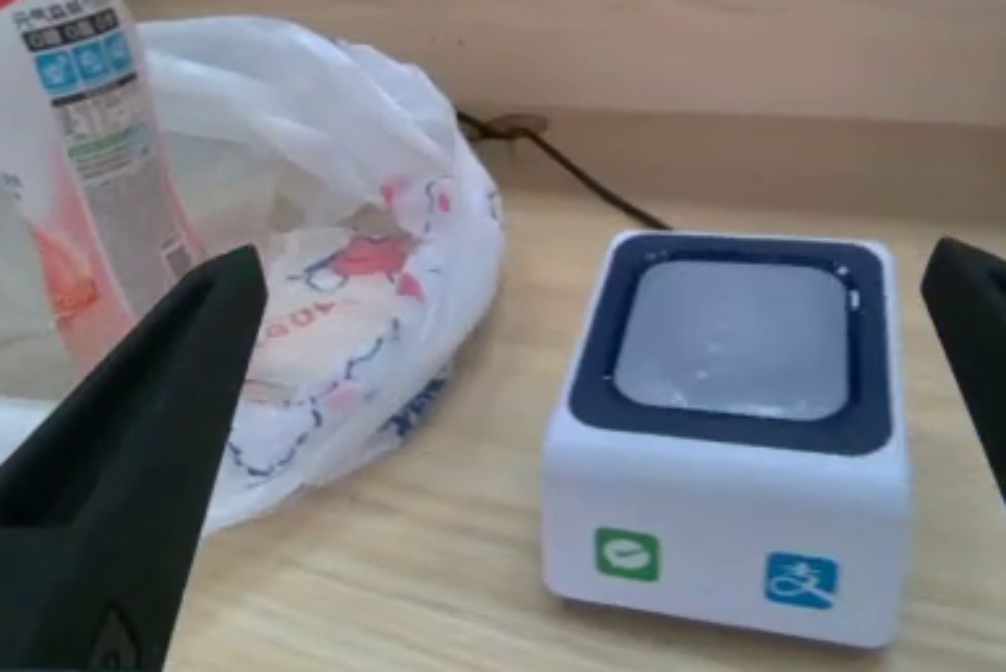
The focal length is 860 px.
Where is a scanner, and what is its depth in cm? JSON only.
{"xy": [738, 451], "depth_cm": 21.4}
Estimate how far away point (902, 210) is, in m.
0.423
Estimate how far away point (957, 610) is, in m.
0.236
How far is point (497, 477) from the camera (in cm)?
29.4
